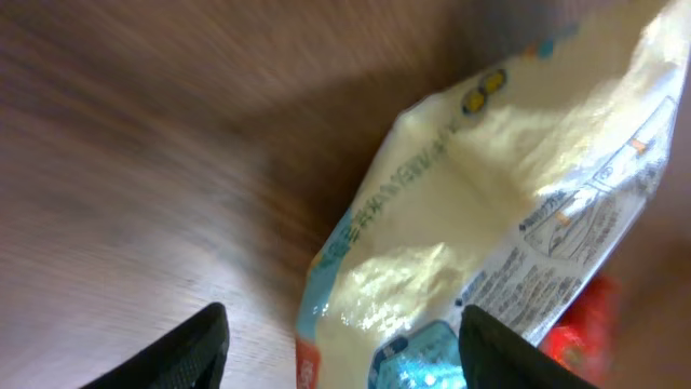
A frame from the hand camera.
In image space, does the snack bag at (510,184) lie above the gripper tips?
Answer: Yes.
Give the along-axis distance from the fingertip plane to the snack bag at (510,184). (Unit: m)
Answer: 0.04 m.
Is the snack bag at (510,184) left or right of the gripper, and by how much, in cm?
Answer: Right by 6 cm.
